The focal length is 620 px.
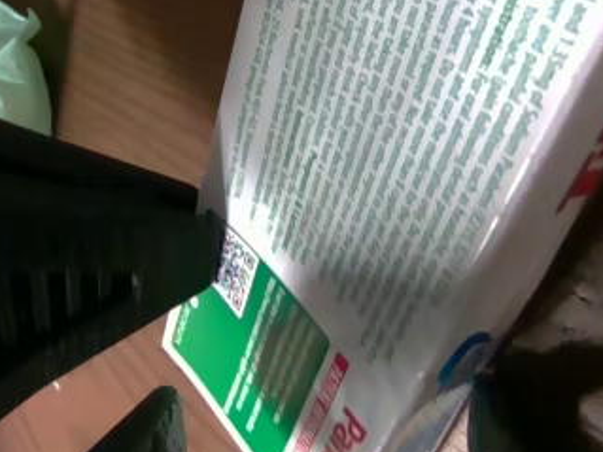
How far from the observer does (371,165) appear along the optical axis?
0.08 m

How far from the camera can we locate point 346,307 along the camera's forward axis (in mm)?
86

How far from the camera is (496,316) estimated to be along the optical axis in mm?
79

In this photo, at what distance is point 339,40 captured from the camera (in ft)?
0.25

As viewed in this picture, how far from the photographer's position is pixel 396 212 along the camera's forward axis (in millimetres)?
76

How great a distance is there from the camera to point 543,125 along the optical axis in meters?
0.06

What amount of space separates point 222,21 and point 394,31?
0.07 m

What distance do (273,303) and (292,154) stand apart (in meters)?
0.03

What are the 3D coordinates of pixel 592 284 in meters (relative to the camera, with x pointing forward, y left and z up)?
(0.082, -0.039, -0.008)

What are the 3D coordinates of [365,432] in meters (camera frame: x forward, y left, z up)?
(0.088, -0.009, -0.029)

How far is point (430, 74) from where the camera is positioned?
0.223 ft

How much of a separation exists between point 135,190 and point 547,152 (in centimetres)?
6.8

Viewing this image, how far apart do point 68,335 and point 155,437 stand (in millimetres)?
27

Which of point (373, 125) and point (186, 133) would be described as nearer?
point (373, 125)

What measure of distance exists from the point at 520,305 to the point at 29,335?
74 millimetres

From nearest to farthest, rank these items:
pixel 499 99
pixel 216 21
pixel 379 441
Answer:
pixel 499 99, pixel 379 441, pixel 216 21

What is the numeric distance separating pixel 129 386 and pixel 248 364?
97mm

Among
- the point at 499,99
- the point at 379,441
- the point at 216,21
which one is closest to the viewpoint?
the point at 499,99

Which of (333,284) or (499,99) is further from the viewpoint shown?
(333,284)

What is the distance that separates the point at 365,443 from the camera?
0.09 metres

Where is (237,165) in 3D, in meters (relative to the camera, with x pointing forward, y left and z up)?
(0.100, 0.010, 0.010)

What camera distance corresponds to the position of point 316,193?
0.284 feet

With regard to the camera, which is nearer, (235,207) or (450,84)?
(450,84)
